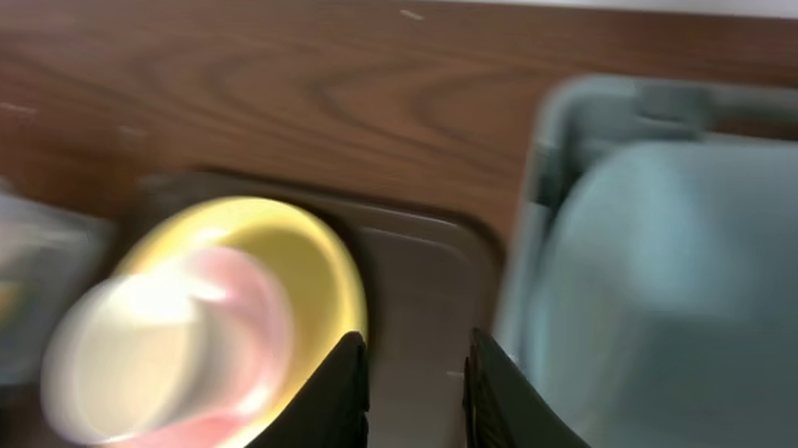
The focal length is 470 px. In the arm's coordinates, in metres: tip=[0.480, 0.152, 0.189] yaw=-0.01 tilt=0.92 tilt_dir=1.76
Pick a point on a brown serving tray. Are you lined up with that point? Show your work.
Brown serving tray: pixel (425, 253)
Where the gripper would land if it went straight down: (493, 411)
Offset right in the image ~ -0.036 m
Offset up in the image ~ 0.093 m
Image right, in the arm's axes = (cos(yaw), sin(yaw)) = (cos(-0.01), sin(-0.01)) = (1.000, -0.010)
Image up, in the arm's axes = (-sin(yaw), cos(yaw)) = (0.010, 1.000)
Move = offset right * image right + offset up * image up = -0.036 * (1.000, -0.010) + 0.093 * (0.010, 1.000) = (-0.035, 0.093) m
Goal = tip + move = (0.480, 0.152) + (-0.035, 0.093) = (0.445, 0.245) m
Distance to move = sqrt((-0.035)**2 + 0.093**2) = 0.099 m
Lined up (within 0.02 m)? 0.099 >= 0.02, so no
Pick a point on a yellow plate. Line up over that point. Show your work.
Yellow plate: pixel (255, 224)
Where the gripper would land if it went straight down: (493, 411)
Offset right in the image ~ -0.154 m
Offset up in the image ~ 0.118 m
Image right, in the arm's axes = (cos(yaw), sin(yaw)) = (cos(-0.01), sin(-0.01)) = (1.000, -0.010)
Image up, in the arm's axes = (-sin(yaw), cos(yaw)) = (0.010, 1.000)
Move = offset right * image right + offset up * image up = -0.154 * (1.000, -0.010) + 0.118 * (0.010, 1.000) = (-0.153, 0.120) m
Goal = tip + move = (0.480, 0.152) + (-0.153, 0.120) = (0.327, 0.272) m
Distance to move = sqrt((-0.153)**2 + 0.120**2) = 0.194 m
Already lined up (within 0.02 m)? 0.194 >= 0.02, so no
